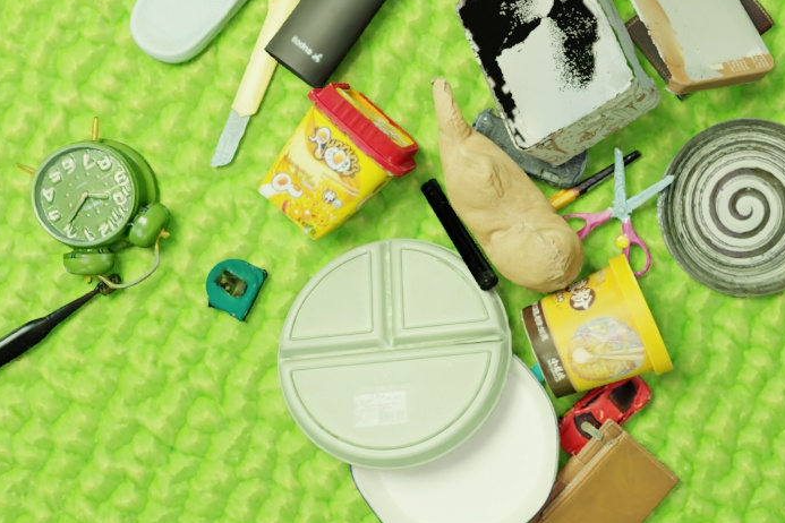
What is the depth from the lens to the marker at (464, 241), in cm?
100.7
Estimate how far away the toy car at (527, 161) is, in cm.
103.1
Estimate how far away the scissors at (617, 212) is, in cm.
102.8
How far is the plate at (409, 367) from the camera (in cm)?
99.1
